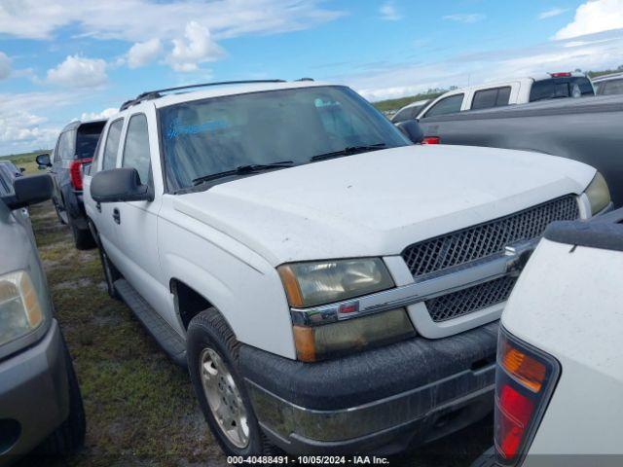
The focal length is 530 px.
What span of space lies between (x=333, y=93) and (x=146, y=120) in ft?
4.44

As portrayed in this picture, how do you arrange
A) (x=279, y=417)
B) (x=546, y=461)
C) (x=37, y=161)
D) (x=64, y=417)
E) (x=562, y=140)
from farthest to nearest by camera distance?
(x=37, y=161), (x=562, y=140), (x=64, y=417), (x=279, y=417), (x=546, y=461)

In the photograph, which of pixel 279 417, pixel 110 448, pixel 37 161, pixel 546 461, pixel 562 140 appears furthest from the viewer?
pixel 37 161

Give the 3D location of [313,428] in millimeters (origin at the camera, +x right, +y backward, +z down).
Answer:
(9, -1917, 701)

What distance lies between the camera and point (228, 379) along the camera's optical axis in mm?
2479

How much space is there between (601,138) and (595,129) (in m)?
0.10

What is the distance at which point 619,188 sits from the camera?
3.75 metres

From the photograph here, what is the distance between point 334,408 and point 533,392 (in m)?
0.85

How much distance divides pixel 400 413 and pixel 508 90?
7.72 m

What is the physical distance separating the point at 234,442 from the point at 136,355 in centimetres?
196

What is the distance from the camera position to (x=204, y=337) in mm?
2498

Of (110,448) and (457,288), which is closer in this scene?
(457,288)

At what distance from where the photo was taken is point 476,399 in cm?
204

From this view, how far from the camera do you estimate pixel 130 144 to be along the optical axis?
3.94 meters

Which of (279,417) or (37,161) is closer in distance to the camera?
(279,417)

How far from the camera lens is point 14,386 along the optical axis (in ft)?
7.26

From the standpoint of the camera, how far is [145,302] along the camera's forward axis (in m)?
4.05

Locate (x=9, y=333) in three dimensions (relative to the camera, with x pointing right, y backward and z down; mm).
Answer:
(-1291, -2279, 426)

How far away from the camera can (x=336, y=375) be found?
1898 millimetres

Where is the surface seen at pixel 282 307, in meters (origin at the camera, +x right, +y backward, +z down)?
(-0.11, -1.97, 0.28)

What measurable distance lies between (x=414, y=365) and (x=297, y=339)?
44 centimetres

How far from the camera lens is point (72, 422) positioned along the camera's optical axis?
2855 mm

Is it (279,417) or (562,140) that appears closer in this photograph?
(279,417)
